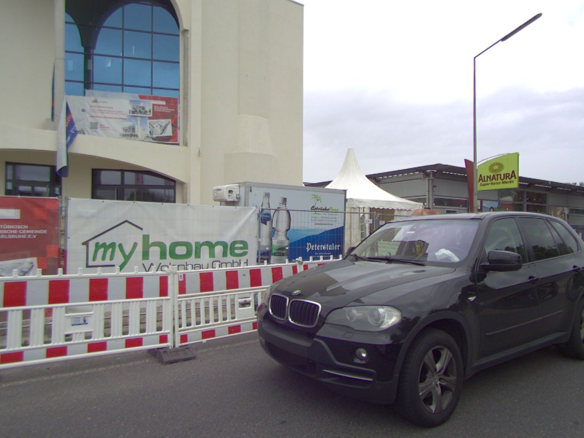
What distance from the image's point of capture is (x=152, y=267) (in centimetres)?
630

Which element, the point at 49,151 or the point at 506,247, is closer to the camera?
the point at 506,247

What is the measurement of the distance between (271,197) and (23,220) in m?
5.31

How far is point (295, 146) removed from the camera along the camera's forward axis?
17.8 meters

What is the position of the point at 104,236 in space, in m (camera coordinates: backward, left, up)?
(-5.84, 3.01, -0.27)

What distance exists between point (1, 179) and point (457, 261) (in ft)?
46.3

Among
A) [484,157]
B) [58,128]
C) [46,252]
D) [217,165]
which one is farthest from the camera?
[484,157]

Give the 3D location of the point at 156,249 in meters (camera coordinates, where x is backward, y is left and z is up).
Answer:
(-6.30, 2.33, -0.50)

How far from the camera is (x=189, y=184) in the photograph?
13.9 metres

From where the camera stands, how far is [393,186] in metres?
24.8

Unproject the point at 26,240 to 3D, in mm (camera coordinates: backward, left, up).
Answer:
(-5198, 3842, -303)

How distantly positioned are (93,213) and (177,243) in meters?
1.44

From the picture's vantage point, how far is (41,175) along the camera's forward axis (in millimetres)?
12831

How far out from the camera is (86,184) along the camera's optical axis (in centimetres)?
1352

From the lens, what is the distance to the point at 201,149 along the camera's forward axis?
589 inches

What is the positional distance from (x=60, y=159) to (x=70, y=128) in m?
1.12

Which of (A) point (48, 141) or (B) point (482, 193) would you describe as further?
(B) point (482, 193)

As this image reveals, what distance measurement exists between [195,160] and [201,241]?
25.9ft

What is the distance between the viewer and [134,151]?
42.7 ft

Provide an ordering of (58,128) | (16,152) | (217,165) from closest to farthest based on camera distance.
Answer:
(58,128)
(16,152)
(217,165)

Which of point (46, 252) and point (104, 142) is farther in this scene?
point (104, 142)

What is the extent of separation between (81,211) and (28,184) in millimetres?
9199

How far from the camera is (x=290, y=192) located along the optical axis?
31.4 ft
